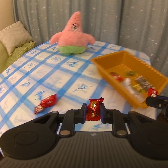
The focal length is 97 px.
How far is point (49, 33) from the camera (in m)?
0.91
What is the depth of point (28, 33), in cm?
99.4
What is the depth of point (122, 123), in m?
0.07
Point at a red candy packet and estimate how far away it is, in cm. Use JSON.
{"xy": [94, 110], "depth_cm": 14.2}
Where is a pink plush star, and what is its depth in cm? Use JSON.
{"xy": [72, 37], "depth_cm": 43.9}
